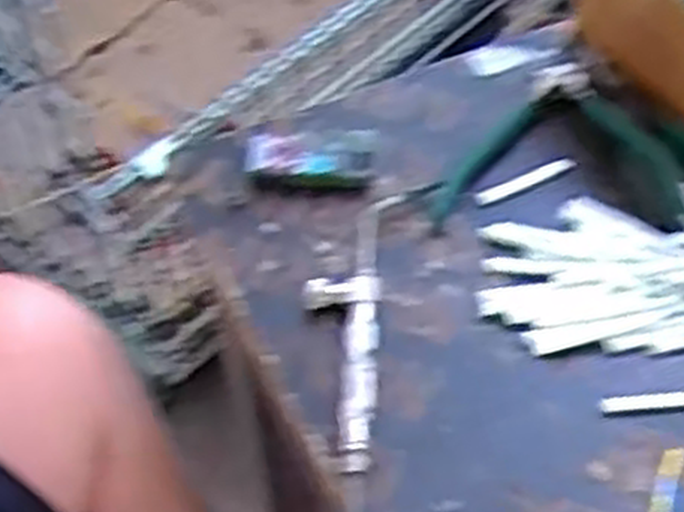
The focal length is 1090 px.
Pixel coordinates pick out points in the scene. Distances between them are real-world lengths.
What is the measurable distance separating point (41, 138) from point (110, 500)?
1.748ft

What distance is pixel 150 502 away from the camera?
1.937 feet

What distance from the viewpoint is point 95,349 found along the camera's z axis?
555mm

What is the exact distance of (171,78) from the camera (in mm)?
1445

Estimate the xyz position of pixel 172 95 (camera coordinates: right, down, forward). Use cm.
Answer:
(-22.4, -21.3, 145.1)

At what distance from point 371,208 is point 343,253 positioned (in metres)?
0.03

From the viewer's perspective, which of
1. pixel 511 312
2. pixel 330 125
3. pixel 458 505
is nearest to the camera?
pixel 458 505

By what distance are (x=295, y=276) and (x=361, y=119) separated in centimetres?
11.5

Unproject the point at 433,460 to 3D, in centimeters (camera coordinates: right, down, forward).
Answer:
(4.0, 9.0, 48.1)

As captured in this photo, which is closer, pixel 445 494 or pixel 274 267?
pixel 445 494

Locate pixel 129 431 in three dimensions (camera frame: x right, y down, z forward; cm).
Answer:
(-11.2, 9.3, 57.2)

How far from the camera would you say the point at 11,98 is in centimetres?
100.0

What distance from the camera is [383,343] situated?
0.51 metres

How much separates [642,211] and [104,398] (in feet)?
0.96

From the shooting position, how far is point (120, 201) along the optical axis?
930mm

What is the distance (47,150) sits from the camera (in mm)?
1016

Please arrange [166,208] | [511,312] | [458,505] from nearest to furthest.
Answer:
1. [458,505]
2. [511,312]
3. [166,208]

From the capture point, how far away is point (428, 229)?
0.57m

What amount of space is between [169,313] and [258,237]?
1.645 ft

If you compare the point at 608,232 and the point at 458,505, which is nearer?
the point at 458,505

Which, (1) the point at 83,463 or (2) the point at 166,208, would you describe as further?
(2) the point at 166,208

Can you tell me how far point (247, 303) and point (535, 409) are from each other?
0.15m

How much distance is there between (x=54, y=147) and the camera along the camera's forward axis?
39.55 inches
